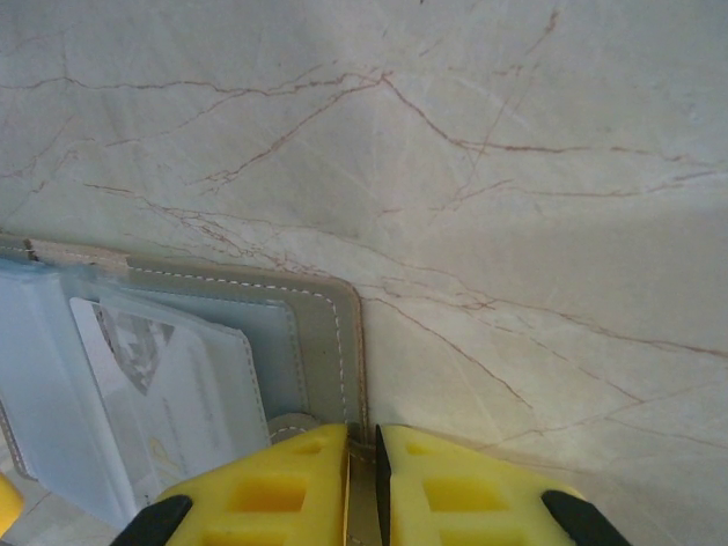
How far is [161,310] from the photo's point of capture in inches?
3.76

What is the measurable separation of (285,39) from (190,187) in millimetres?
37

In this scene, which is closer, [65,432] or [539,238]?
[539,238]

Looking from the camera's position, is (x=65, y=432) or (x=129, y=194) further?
(x=65, y=432)

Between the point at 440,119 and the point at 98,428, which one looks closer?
the point at 440,119

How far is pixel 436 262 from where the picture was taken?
0.246 feet

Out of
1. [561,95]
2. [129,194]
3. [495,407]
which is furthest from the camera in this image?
[129,194]

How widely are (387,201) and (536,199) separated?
23 mm

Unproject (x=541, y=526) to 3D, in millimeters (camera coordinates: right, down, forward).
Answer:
(22, 32, 56)

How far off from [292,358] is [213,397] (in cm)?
2.0

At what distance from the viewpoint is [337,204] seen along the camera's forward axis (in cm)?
8.0

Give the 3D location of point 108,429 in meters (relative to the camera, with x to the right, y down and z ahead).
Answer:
(-0.074, 0.045, 0.129)

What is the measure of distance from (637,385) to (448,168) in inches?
1.68

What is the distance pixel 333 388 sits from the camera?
9.1 cm

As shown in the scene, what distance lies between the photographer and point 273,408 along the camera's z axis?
9.7 cm

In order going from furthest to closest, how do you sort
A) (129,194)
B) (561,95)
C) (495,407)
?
(129,194) > (495,407) > (561,95)

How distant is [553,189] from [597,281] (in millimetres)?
15

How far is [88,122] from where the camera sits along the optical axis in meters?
0.10

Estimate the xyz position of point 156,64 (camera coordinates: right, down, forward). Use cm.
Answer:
(-4.0, -4.1, 8.7)

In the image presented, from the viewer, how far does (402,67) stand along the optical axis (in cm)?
6.7

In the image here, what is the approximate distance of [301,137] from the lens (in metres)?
0.08

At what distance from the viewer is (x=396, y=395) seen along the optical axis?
0.09 meters

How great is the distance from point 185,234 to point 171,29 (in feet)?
0.13
